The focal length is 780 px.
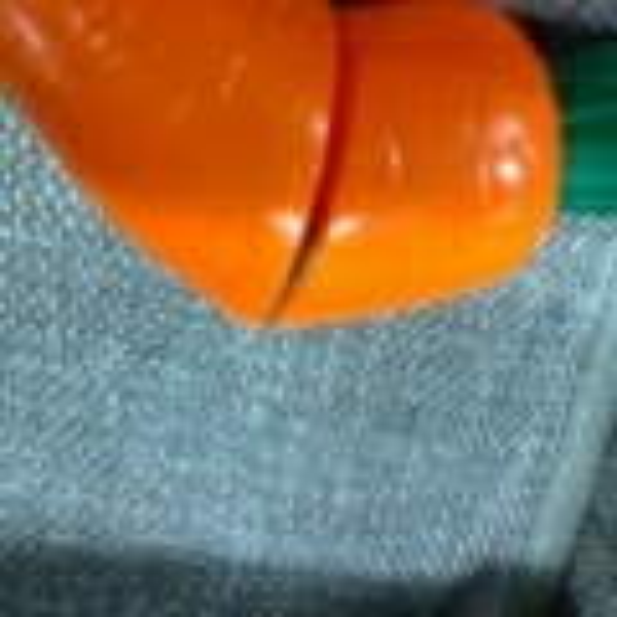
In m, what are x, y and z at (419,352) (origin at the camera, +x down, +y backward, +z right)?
(0.003, -0.121, 0.013)

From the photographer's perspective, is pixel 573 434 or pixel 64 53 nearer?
pixel 64 53

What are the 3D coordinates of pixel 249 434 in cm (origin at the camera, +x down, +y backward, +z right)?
(1.6, -12.3, -1.3)

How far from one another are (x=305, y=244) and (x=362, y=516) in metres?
0.063

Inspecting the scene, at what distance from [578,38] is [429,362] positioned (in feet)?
0.170

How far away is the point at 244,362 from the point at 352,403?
18 mm

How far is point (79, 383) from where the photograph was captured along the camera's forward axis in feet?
0.385

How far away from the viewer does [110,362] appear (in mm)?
117

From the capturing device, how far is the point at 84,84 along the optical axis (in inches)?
2.96

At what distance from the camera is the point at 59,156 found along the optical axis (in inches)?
3.17

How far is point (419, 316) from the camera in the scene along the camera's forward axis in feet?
0.392

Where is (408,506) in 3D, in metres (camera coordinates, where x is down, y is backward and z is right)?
(0.029, -0.130, 0.012)

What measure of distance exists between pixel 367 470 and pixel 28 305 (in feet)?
0.188

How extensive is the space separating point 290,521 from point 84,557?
33 millimetres

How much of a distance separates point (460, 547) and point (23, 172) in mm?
91

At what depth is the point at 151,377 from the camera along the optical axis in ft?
0.388

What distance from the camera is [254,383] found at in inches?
4.74

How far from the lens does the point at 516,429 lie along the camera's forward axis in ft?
0.421

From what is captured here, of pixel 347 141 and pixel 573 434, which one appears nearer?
pixel 347 141

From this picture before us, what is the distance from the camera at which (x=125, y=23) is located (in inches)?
2.89
